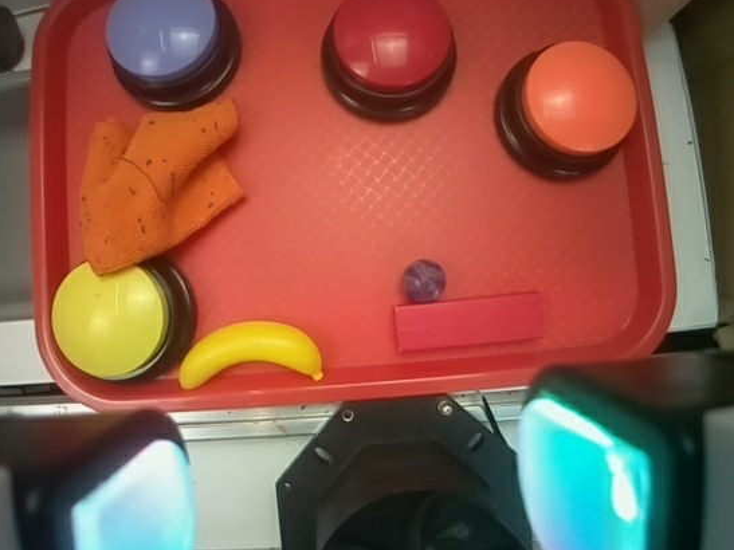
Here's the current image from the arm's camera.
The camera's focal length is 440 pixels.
So how far away from us is pixel <7, 79> in this picture? Answer: 30 centimetres
How much distance separates the camera from the block? (Use "unknown" if it's out of view.) Answer: 28 centimetres
Is a ball in the frame? Answer: Yes
From where the camera stands, is pixel <251, 152> or pixel <149, 195> closer? Answer: Pixel <149, 195>
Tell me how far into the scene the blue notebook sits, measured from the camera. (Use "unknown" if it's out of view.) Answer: unknown
